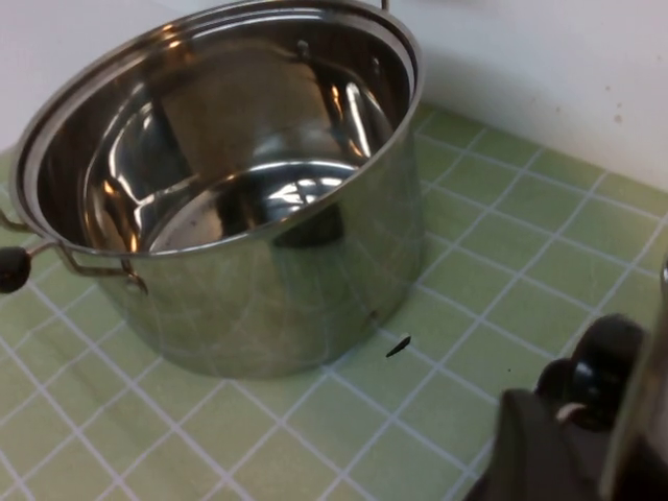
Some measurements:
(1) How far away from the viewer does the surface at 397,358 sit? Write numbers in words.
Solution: thirty-eight centimetres
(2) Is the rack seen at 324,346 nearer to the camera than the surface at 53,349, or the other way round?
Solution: no rack visible
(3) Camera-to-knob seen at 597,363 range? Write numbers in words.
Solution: nineteen centimetres
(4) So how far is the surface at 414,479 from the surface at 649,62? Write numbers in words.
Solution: twenty-eight centimetres
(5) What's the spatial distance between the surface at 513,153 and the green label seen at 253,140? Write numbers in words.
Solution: not in frame
